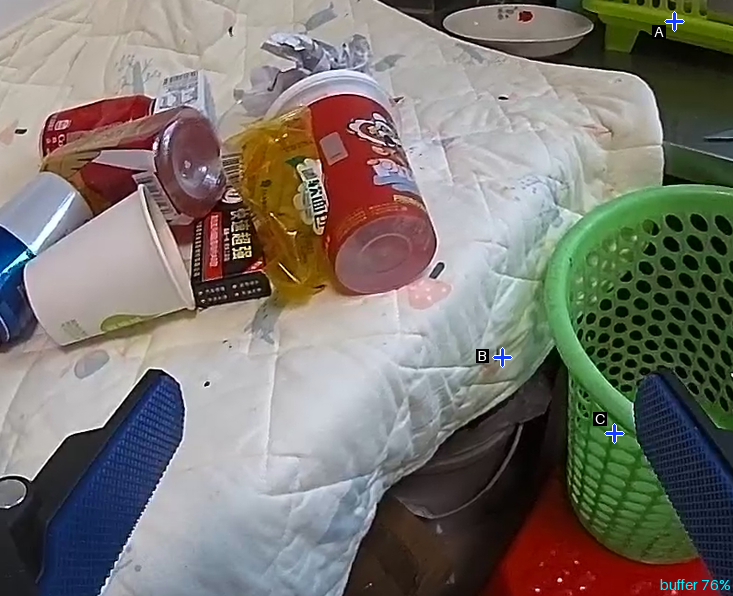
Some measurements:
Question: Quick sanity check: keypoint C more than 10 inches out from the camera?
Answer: yep

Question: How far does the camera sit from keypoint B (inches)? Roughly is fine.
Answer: 15 inches

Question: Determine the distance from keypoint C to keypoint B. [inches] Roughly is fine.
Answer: 4 inches

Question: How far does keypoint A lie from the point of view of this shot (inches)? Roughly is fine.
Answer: 20 inches

